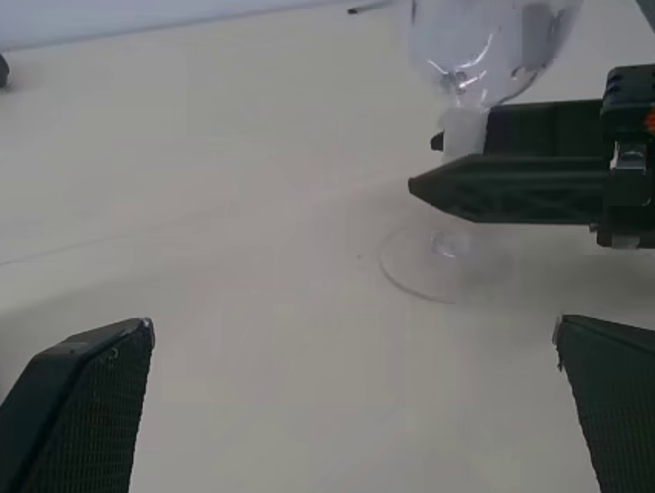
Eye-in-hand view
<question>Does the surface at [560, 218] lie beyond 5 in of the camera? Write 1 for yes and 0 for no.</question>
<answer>1</answer>
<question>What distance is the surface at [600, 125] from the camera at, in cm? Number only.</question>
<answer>21.2</answer>
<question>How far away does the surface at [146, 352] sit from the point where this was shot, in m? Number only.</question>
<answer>0.098</answer>
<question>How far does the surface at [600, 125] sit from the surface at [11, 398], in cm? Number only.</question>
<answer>20.4</answer>
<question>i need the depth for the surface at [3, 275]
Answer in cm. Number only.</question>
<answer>29.0</answer>
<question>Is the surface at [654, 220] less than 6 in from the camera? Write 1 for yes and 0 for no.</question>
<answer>0</answer>
